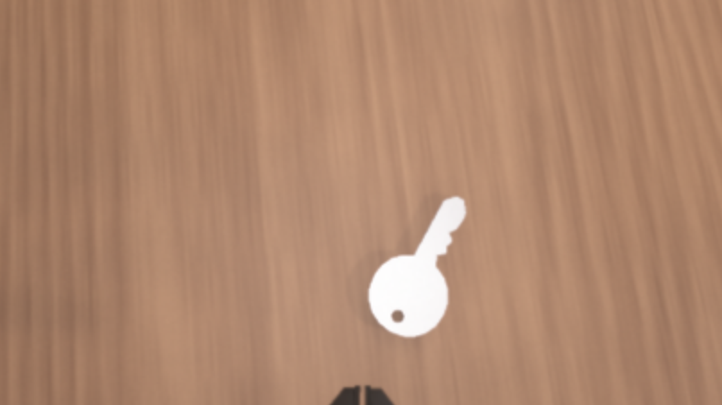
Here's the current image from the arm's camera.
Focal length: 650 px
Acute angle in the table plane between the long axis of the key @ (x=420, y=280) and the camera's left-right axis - 51 degrees
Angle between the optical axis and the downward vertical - 9 degrees
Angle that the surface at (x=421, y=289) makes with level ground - 0 degrees
